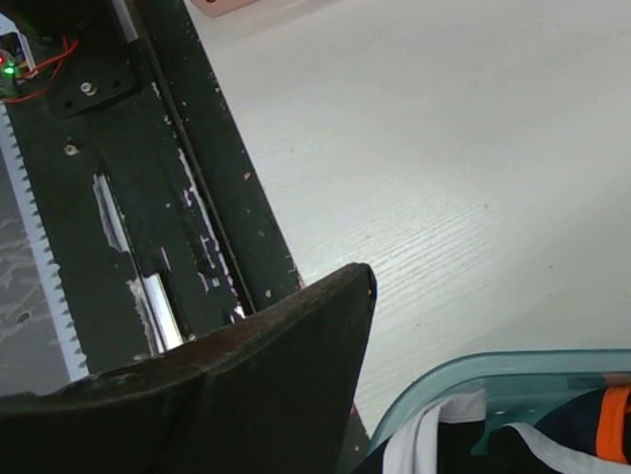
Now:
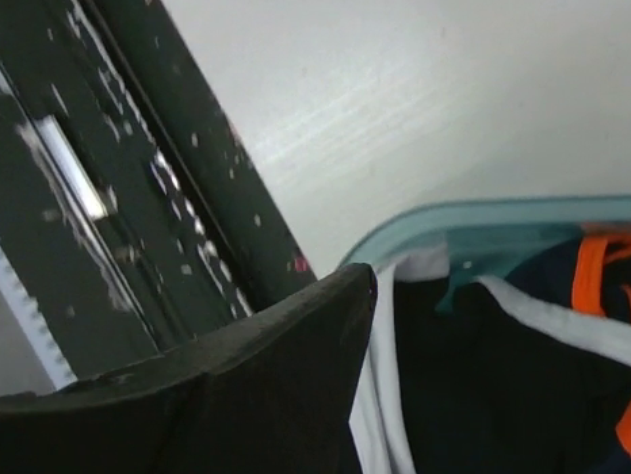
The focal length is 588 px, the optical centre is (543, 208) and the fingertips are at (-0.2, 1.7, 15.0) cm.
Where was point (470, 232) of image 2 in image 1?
[505, 380]
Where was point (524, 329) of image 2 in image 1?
[552, 473]
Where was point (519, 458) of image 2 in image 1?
out of view
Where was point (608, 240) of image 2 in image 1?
[629, 391]
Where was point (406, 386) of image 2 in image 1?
out of view
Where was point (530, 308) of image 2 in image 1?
[557, 453]
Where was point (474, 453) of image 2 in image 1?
out of view
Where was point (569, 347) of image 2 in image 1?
out of view
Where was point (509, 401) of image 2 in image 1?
out of view
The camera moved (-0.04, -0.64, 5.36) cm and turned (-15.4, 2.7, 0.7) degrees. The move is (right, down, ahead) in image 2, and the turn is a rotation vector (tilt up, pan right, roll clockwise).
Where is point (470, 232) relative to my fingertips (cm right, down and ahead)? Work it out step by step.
Same point in image 1: (505, 380)
Lens distortion: small, but the point shifts too little to triangulate reliably
Depth ~ 31.4 cm
Right of the camera = (x - centre x) * depth / focal length = (470 - 543) * 31.4 / 588 = -3.9 cm
Down from the camera = (y - centre y) * depth / focal length = (232 - 208) * 31.4 / 588 = 1.3 cm
From the fingertips = (right, down, depth) - fingertips = (-3.9, 1.3, 31.4) - (-0.2, 1.7, 15.0) = (-3.7, -0.4, 16.4) cm
Between the fingers? no
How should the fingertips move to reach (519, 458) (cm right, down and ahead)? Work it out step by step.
Same point in image 1: out of view, so can't triangulate
Depth ~ 28.9 cm
Right of the camera = (x - centre x) * depth / focal length = (519 - 543) * 28.9 / 588 = -1.2 cm
Down from the camera = (y - centre y) * depth / focal length = (458 - 208) * 28.9 / 588 = 12.3 cm
From the fingertips = (right, down, depth) - fingertips = (-1.2, 12.3, 28.9) - (-0.2, 1.7, 15.0) = (-1.0, 10.6, 13.9) cm
Between the fingers? no
